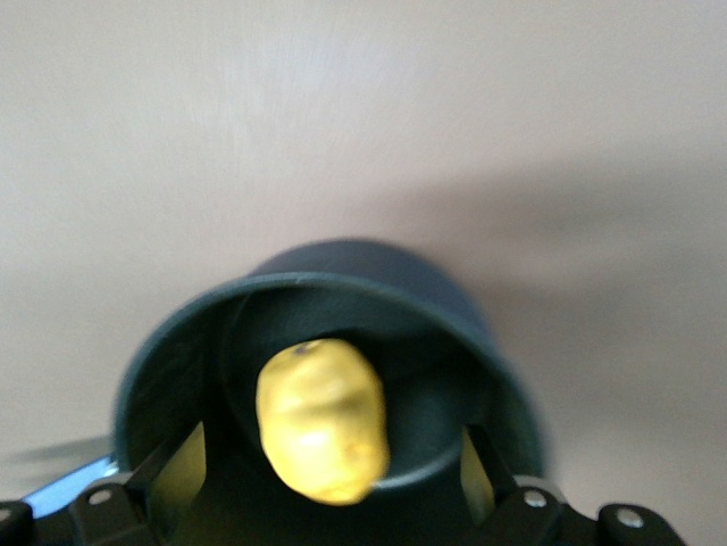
- sideways alignment to the potato: 0.8 cm to the left
- the potato forward distance from tips along the gripper's axis: 2.6 cm
